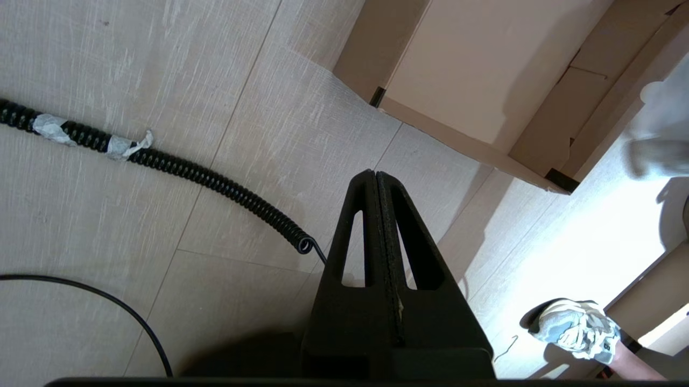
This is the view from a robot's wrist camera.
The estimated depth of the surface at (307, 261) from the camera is 53.9 cm.
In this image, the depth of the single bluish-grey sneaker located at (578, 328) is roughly 83.6 cm.
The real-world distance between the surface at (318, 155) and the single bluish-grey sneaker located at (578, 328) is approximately 80.5 cm.
